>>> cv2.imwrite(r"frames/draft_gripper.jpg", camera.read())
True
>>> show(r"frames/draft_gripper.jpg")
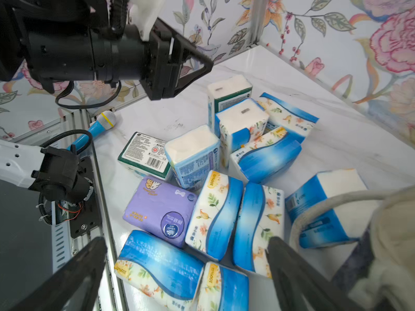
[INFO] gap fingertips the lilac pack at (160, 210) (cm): 27
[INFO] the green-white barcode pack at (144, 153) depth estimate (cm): 43
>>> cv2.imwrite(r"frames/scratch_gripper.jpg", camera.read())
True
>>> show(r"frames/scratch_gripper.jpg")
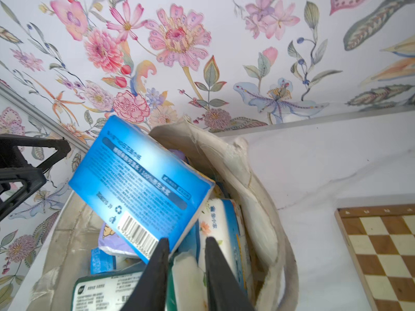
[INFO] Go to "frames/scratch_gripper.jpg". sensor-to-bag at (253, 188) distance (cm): 17
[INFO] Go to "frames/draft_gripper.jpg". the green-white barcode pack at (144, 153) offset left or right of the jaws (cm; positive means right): -11
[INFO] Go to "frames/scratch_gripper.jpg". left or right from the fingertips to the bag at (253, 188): right
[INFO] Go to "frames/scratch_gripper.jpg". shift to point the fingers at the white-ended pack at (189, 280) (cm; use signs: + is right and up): +0, -8
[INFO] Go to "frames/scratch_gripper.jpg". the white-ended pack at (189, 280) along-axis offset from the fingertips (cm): 3
